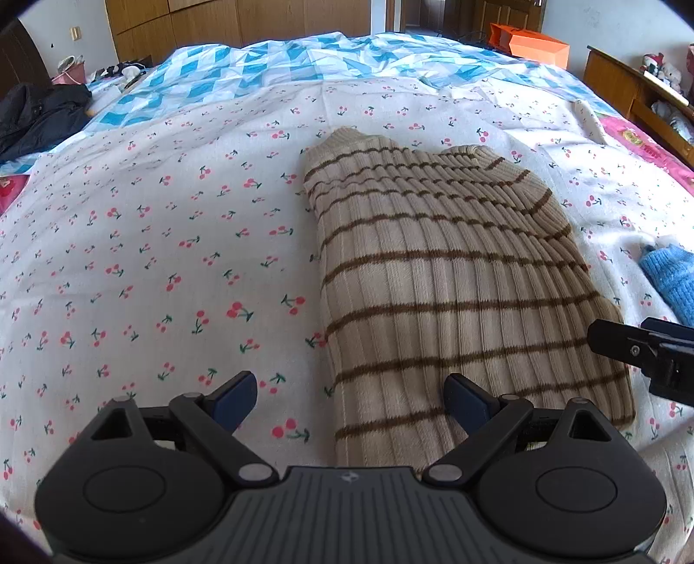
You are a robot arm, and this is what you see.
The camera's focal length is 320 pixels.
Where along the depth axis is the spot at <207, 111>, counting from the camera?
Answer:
41.1 cm
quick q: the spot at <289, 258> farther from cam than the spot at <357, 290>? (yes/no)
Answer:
yes
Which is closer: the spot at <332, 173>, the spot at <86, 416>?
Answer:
the spot at <86, 416>
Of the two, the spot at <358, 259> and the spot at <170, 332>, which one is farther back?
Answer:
the spot at <170, 332>
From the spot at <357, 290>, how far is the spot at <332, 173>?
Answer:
13.0 cm
